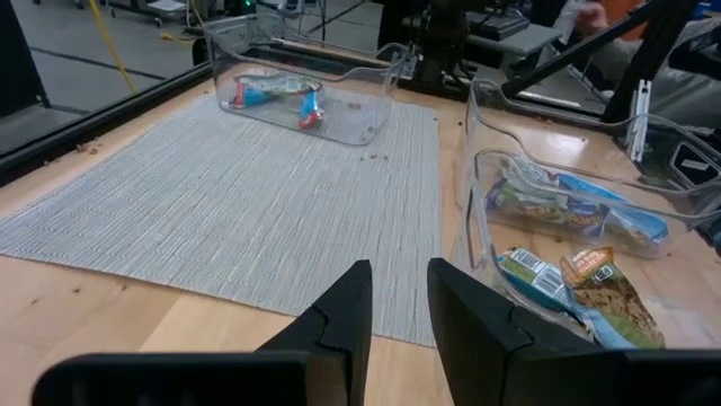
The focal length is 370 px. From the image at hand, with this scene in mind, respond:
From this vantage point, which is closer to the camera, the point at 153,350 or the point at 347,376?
the point at 347,376

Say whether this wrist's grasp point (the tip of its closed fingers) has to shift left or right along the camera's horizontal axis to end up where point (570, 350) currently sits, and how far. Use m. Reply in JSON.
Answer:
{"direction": "right", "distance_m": 0.023}

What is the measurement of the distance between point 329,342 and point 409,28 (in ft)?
3.709

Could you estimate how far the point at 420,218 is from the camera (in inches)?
15.32

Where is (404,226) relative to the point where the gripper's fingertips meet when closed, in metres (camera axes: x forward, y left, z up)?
(0.264, -0.032, -0.001)

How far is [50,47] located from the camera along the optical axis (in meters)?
3.038

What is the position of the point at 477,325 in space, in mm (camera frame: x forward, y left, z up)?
(70, -22, -23)

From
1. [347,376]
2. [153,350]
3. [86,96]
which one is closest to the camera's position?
[347,376]

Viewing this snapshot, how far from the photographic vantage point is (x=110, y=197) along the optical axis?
0.336 metres

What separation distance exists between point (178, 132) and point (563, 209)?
1.516 ft

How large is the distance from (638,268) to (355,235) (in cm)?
29.8

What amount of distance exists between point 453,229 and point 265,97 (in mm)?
317

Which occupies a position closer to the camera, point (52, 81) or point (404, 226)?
point (404, 226)

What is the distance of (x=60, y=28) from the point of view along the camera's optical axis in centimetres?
346.7

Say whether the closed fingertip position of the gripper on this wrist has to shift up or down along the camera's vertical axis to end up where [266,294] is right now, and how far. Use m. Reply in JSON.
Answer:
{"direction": "down", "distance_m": 0.048}

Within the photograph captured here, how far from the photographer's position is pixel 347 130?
0.498 meters

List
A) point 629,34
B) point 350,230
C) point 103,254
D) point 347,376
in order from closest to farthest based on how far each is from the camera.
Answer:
point 347,376 → point 103,254 → point 350,230 → point 629,34

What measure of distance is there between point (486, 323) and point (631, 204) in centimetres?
43.6

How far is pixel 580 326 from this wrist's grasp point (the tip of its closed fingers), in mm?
200

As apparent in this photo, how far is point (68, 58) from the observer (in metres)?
2.938

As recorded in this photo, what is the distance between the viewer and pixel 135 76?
2.881 m

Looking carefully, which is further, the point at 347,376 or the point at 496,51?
the point at 496,51

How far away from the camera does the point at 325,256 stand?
32.0 cm

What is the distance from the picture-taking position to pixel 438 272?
0.311 ft

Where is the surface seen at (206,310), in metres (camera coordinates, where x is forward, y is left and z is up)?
(0.257, 0.111, -0.074)

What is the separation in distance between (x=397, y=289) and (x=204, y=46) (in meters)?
0.626

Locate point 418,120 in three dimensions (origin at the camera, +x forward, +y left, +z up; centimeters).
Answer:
(61.3, -9.2, 14.5)
